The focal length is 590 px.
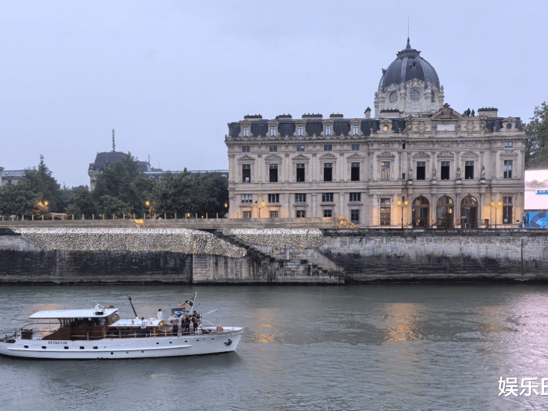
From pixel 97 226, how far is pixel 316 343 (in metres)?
33.5

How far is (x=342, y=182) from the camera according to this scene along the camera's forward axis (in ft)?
257

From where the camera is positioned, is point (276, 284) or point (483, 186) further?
point (483, 186)

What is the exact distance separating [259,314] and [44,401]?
17.9 metres

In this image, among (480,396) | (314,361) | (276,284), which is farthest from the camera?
(276,284)

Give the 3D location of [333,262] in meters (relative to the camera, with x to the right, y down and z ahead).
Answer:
(5.89, 5.66, 58.12)

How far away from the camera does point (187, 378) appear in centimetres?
2890

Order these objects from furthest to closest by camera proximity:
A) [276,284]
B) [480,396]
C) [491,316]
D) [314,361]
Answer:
[276,284]
[491,316]
[314,361]
[480,396]

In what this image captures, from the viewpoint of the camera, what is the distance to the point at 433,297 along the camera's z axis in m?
49.1

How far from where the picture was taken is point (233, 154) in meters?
78.2

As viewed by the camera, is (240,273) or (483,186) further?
(483,186)

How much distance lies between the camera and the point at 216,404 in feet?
83.2

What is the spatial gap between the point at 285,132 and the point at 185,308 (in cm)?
4690

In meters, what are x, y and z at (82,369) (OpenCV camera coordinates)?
(-10.00, 8.59, 30.65)

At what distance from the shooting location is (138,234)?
58478mm

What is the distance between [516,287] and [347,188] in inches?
1122

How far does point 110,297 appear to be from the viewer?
48.3 m

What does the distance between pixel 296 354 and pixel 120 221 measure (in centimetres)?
3401

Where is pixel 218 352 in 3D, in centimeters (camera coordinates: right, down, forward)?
(-313, 820, 3277)

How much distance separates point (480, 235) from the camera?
58.3 m

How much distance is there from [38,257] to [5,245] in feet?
12.0

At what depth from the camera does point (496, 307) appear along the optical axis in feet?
145

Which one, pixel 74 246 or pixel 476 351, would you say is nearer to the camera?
pixel 476 351
